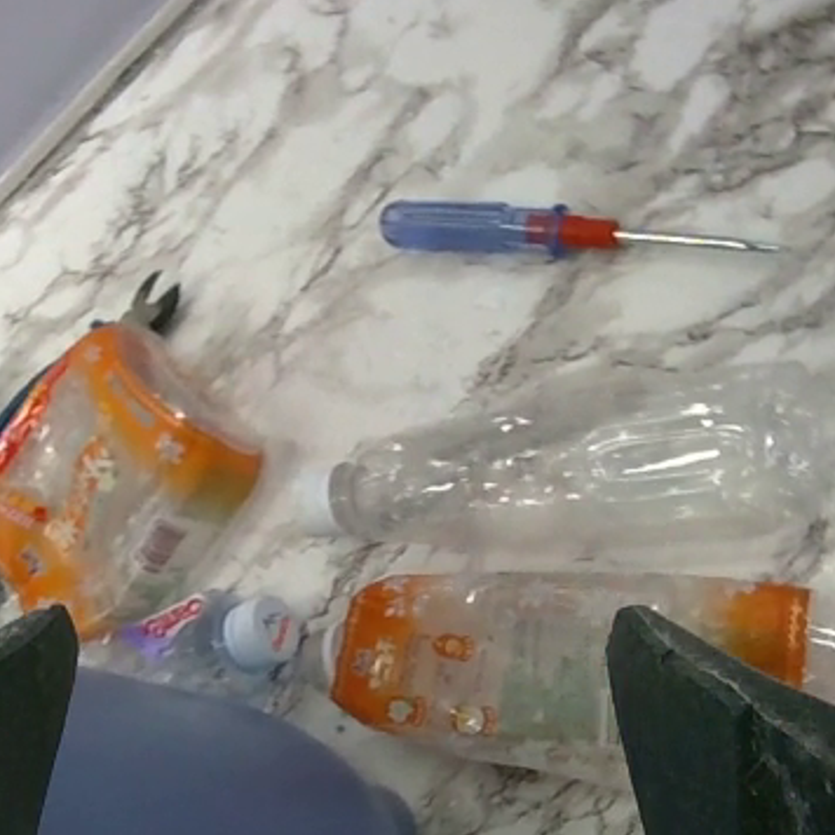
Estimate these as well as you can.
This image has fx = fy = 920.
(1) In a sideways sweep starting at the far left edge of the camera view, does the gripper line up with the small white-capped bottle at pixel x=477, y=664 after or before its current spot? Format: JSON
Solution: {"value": "after"}
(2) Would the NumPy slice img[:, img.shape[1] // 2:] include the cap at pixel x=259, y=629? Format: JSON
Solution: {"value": "no"}
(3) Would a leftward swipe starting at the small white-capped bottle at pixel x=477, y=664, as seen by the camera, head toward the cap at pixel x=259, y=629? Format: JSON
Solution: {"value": "yes"}
